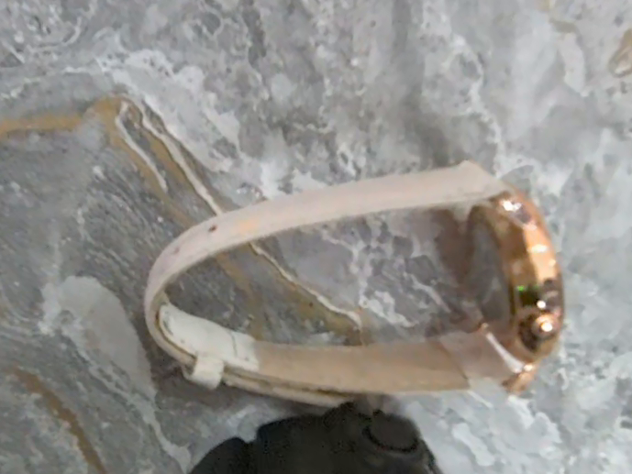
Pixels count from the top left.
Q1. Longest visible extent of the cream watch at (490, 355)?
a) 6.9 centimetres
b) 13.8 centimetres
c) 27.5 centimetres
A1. a

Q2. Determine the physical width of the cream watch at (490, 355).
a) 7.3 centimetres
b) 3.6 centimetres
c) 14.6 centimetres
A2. b

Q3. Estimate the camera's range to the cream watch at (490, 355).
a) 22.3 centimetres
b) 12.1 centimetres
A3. b

